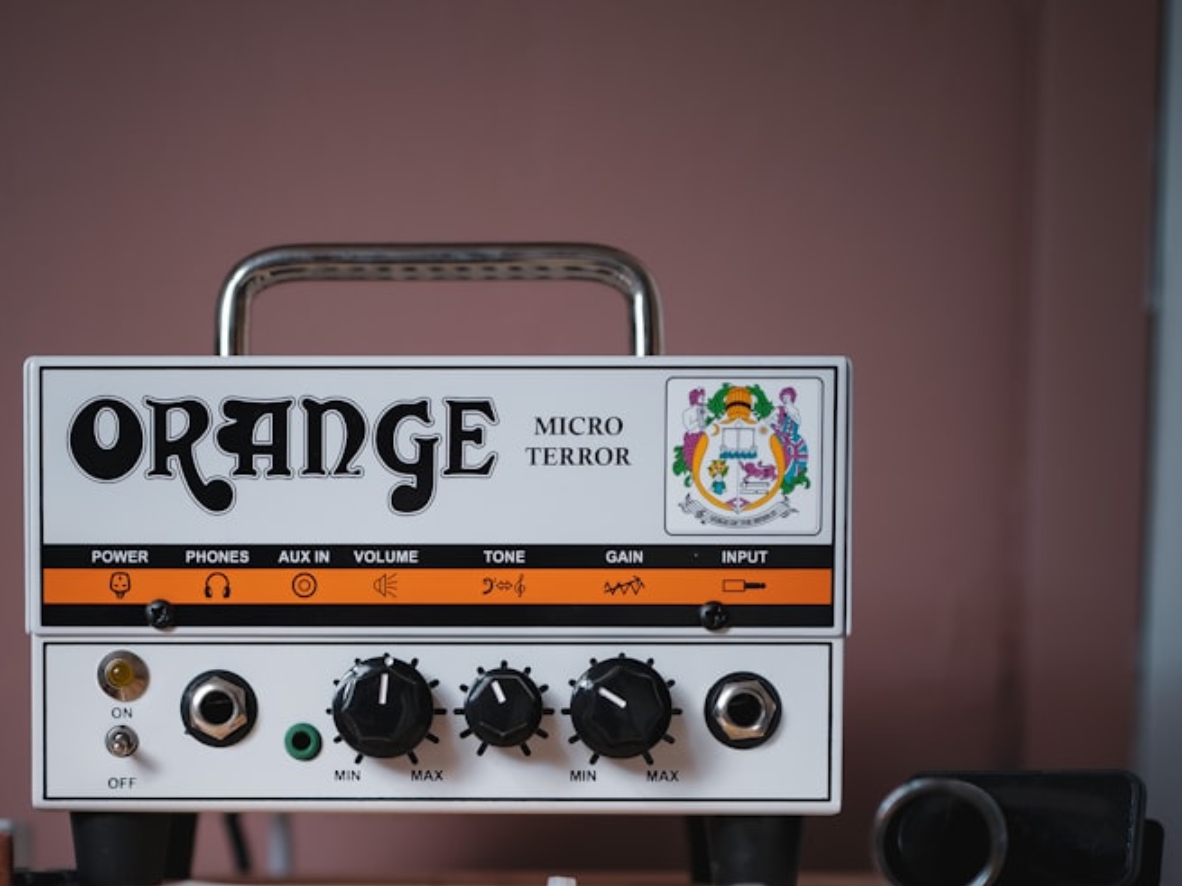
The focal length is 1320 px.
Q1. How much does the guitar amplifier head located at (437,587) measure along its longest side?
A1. approx. 161 millimetres

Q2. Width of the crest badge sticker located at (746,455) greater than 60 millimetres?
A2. no

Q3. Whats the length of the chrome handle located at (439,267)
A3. approx. 96 millimetres

